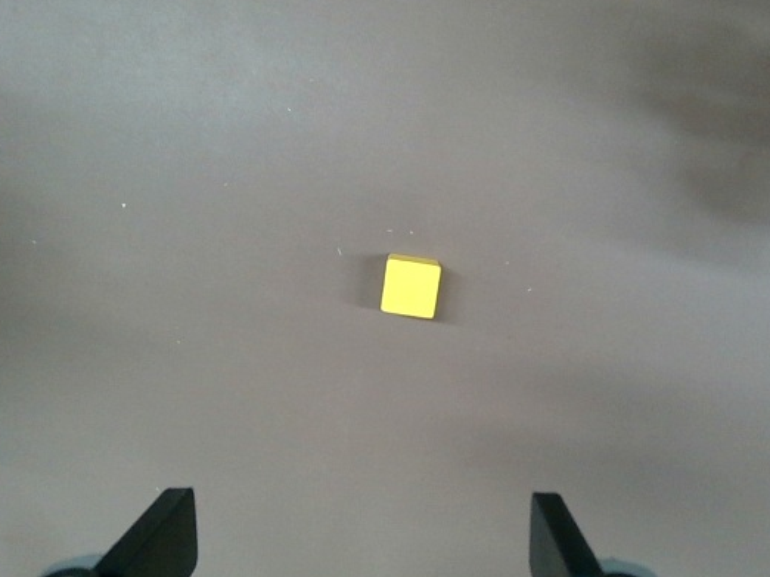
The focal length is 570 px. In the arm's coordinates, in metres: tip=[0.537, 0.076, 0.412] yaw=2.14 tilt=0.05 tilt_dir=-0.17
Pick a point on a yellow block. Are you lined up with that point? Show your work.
Yellow block: at (410, 285)
Where the gripper would land: (404, 302)
Error right in the image ~ 0.006 m
Error up in the image ~ 0.016 m
Image right, in the arm's axes = (cos(yaw), sin(yaw)) = (cos(2.14), sin(2.14)) = (-0.539, 0.842)
Image up, in the arm's axes = (-sin(yaw), cos(yaw)) = (-0.842, -0.539)
Move = error right * image right + error up * image up = 0.006 * (-0.539, 0.842) + 0.016 * (-0.842, -0.539) = (-0.017, -0.004) m
New position = tip + move = (0.537, 0.076) + (-0.017, -0.004) = (0.520, 0.072) m
Distance to move = sqrt((-0.017)**2 + (-0.004)**2) = 0.017 m
Lined up (within 0.02 m)? 0.017 < 0.02, so yes
